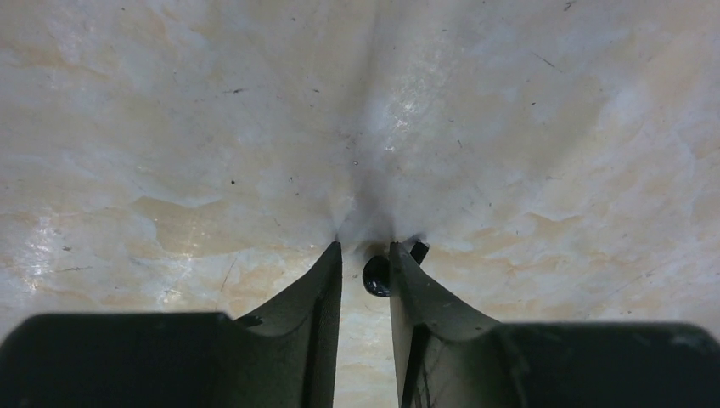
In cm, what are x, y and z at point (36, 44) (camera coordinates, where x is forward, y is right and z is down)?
(9.6, -8.7, -4.2)

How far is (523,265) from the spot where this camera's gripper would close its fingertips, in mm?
80

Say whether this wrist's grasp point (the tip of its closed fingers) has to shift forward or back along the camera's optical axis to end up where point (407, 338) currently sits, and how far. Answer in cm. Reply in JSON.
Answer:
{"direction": "back", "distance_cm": 5.5}

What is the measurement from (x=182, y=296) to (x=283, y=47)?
0.113 metres

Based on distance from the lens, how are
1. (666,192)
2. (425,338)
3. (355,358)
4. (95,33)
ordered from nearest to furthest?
1. (425,338)
2. (95,33)
3. (666,192)
4. (355,358)

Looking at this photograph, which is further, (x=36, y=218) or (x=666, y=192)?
(x=666, y=192)

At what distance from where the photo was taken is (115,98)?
106 millimetres

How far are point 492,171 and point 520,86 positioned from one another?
0.033 metres

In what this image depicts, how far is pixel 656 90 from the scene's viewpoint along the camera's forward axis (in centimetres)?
12.9

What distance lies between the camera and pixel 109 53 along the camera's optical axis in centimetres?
9.9

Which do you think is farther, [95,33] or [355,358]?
[355,358]

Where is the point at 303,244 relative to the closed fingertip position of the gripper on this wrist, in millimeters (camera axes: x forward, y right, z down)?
(-1, -25, -3)

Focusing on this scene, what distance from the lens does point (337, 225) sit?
14.5cm

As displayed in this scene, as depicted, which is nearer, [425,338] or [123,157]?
[425,338]

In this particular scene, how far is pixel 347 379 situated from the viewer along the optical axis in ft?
0.701

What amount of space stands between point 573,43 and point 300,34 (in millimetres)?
85

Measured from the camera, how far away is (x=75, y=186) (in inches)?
4.73

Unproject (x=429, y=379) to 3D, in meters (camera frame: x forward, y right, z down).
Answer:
(0.065, 0.011, 0.031)

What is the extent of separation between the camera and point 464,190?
0.144 metres

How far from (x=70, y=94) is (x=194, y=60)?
0.037 m

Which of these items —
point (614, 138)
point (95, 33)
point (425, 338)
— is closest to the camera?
point (425, 338)

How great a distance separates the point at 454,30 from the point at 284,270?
11.1cm

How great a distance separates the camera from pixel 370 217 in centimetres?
14.5

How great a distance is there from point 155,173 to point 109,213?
2.5 centimetres

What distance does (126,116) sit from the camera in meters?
0.109

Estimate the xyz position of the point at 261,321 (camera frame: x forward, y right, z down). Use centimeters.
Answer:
(7.2, -2.1, 2.3)

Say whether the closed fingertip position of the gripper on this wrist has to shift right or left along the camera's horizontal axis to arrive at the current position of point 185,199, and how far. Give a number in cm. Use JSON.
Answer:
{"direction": "left", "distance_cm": 6.4}
